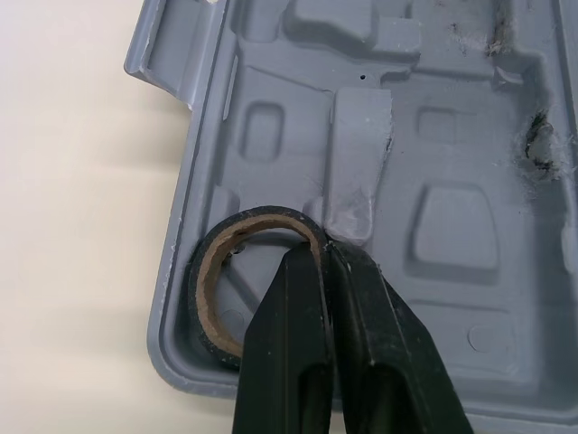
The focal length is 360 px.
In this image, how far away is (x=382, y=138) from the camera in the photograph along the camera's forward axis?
0.110m

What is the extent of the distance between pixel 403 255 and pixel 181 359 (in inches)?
2.76

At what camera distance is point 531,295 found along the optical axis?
0.349 ft

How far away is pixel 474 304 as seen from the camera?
106 mm

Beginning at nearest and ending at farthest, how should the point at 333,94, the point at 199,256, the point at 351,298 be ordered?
the point at 351,298 < the point at 199,256 < the point at 333,94

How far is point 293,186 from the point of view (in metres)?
0.114

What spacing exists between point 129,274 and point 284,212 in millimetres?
58

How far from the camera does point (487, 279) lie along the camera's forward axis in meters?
0.108

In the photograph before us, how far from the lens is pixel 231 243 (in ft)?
0.329

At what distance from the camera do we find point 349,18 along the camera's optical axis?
0.122 meters

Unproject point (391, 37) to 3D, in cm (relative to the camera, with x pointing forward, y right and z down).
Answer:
(12.5, 3.5, -6.4)

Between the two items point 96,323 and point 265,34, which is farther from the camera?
point 265,34

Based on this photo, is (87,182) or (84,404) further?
(87,182)

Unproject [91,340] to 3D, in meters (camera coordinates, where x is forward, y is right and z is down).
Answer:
(0.111, -0.064, 0.039)

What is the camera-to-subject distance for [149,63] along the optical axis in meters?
0.099

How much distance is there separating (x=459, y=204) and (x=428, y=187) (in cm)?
1.1

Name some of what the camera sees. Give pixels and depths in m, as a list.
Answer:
- tape roll (256, 220): 0.100 m
- open grey tool case (451, 227): 0.112 m

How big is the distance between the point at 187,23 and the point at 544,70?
0.118 m
